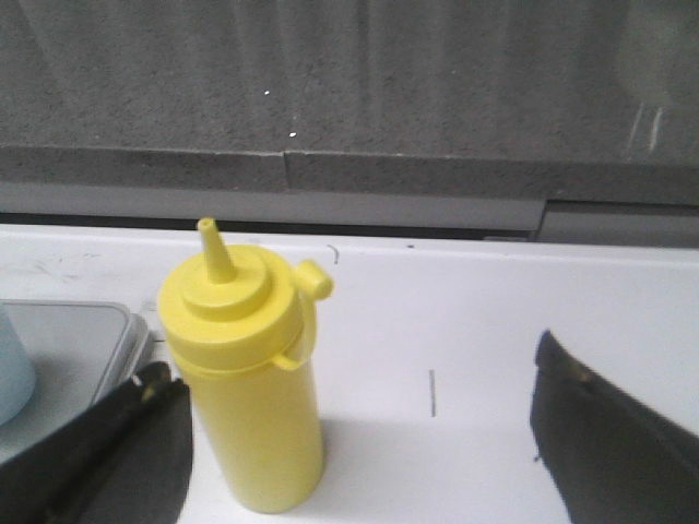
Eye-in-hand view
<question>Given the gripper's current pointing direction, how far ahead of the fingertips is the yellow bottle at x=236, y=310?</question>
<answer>3.8 inches.</answer>
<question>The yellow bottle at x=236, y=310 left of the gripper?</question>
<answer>Yes.</answer>
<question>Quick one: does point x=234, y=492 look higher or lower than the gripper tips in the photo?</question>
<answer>Lower.</answer>
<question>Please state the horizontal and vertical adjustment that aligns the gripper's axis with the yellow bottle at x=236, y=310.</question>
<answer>1.9 inches left / 1.1 inches down.</answer>
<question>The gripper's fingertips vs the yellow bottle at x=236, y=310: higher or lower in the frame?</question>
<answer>Lower.</answer>
